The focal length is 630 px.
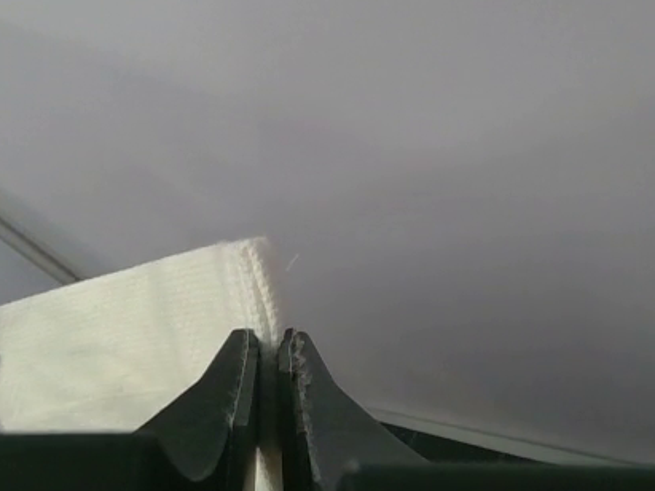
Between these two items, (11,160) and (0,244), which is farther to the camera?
(0,244)

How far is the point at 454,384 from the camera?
0.518 metres

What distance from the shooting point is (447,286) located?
39.4cm

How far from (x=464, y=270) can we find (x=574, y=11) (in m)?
0.183

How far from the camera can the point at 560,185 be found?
278 millimetres

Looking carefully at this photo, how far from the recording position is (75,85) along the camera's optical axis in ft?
1.380

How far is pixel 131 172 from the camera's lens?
49.4cm

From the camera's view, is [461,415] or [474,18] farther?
[461,415]

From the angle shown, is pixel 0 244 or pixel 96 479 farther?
pixel 0 244

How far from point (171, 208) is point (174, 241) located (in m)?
0.066

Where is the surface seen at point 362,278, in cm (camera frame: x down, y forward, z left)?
(2.3, 44.4, -2.4)

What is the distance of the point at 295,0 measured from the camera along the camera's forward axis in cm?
26.4

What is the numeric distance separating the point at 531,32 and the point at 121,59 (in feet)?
0.796

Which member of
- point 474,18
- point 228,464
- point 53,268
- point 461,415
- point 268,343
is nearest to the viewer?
point 228,464

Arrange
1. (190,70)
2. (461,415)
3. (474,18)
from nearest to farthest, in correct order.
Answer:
(474,18) < (190,70) < (461,415)

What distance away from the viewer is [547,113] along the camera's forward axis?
0.250 meters

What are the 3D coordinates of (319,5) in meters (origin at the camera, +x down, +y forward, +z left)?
(-0.098, 0.260, 0.004)

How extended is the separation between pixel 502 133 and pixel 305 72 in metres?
0.095

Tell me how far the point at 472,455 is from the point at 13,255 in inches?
26.10

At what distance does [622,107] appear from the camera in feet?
0.759

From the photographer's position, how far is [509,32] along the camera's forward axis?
0.228 metres

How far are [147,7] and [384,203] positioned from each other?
0.162 m

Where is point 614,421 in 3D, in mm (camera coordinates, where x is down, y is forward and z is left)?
(119, 430, -193)
